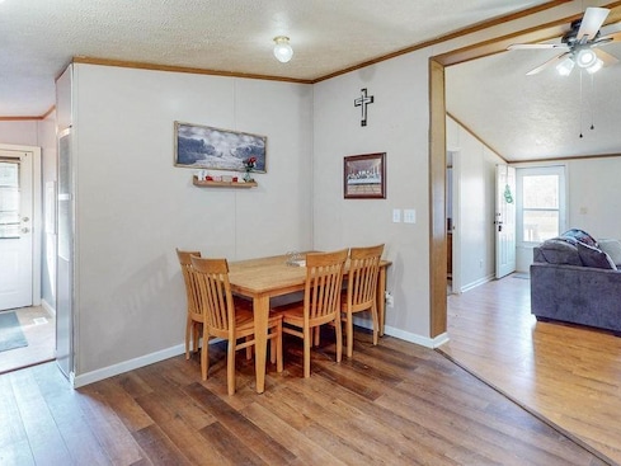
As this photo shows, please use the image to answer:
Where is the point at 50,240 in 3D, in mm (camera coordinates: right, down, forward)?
(-3040, 89, 4535)

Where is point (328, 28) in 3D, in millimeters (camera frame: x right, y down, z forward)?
(123, -1405, 2658)

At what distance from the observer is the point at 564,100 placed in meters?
4.33

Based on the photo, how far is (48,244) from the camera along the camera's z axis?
4606 millimetres

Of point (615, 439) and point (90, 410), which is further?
point (90, 410)

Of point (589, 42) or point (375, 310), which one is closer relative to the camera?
point (589, 42)

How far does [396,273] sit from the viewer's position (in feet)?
11.5

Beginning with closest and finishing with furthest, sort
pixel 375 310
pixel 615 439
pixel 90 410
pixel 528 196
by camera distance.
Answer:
pixel 615 439, pixel 90 410, pixel 375 310, pixel 528 196

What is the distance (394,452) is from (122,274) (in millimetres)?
2222

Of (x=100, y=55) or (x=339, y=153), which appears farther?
(x=339, y=153)

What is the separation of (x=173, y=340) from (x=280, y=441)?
4.98ft

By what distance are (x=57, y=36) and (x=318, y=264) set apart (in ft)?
7.09

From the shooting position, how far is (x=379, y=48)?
3.18 meters

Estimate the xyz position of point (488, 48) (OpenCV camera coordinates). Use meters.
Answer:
(1.33, -1.38, 2.89)

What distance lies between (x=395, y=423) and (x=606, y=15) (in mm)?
2640

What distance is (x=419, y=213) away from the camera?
3296 mm

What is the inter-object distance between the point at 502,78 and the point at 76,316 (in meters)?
4.48

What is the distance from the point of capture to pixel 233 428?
219cm

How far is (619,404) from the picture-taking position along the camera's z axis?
238 centimetres

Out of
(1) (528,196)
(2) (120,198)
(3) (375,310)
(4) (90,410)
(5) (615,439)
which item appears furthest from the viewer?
(1) (528,196)

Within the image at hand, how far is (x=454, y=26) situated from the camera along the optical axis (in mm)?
2770

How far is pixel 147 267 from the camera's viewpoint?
119 inches

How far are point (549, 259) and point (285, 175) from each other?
9.64ft
